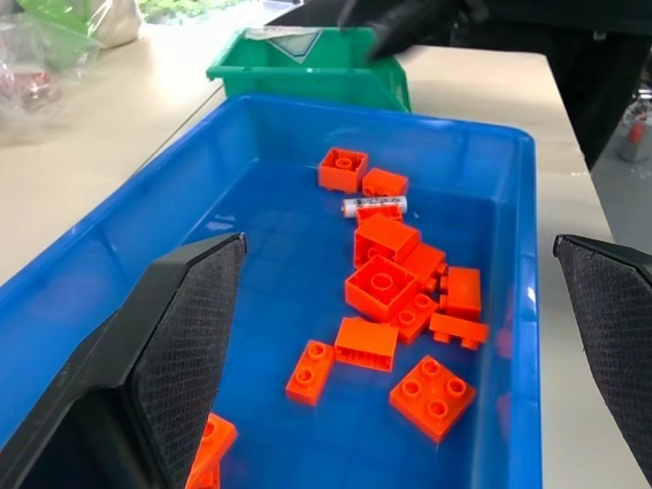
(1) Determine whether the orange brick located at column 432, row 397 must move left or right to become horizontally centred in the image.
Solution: Left
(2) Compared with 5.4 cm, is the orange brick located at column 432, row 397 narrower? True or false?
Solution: True
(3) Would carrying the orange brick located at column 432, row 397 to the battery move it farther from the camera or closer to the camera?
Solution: Farther
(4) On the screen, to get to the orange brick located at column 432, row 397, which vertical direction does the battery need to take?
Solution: Down
